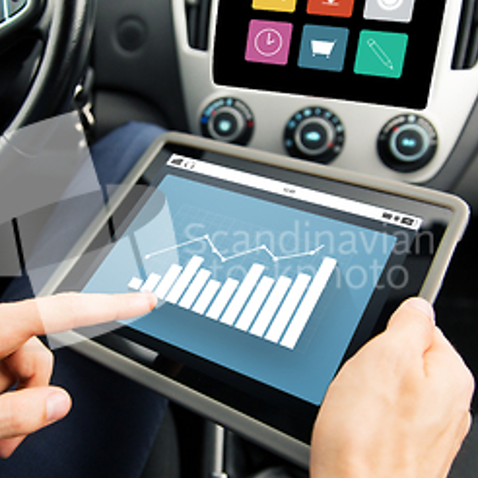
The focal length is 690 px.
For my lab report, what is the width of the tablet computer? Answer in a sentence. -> The estimated width of the tablet computer is 173 mm.
